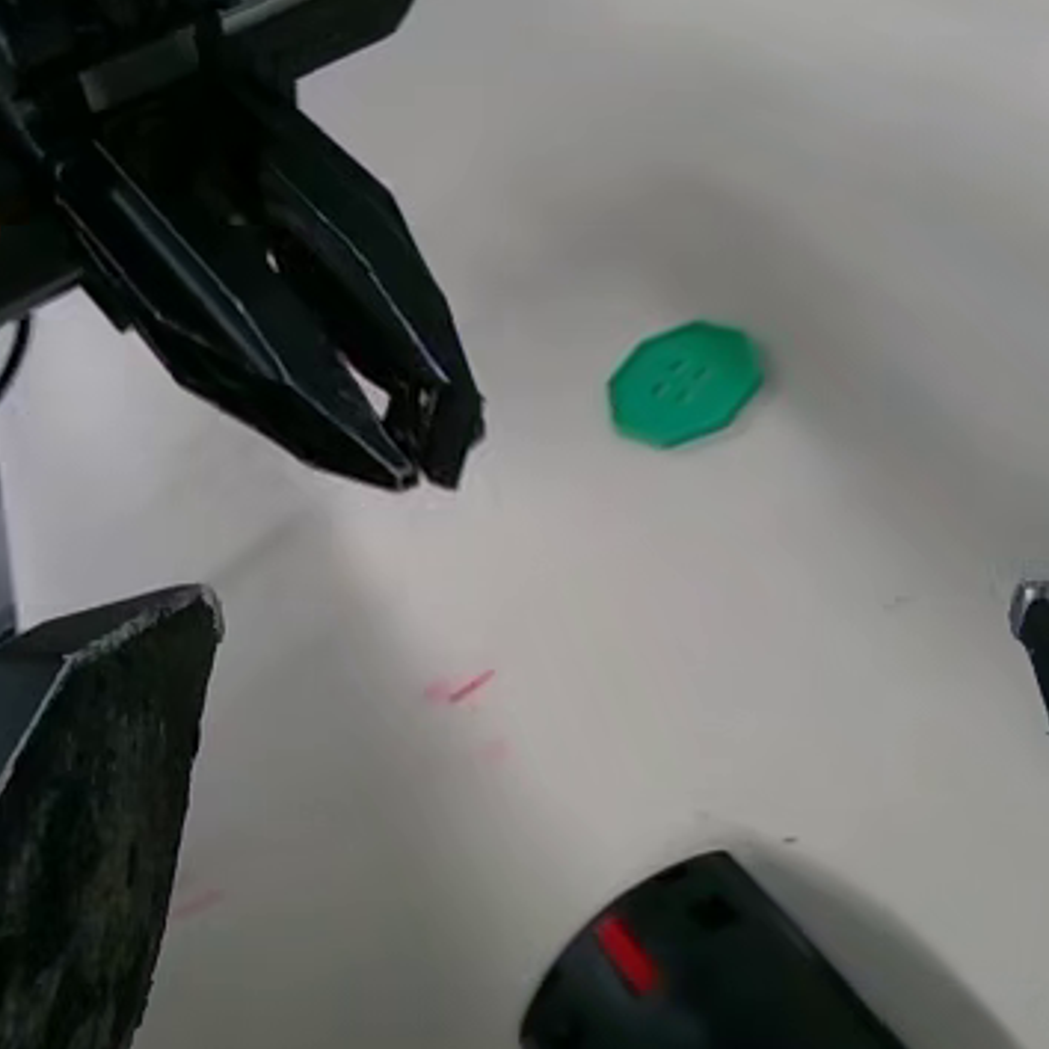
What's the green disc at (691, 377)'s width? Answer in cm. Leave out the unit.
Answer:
4.6
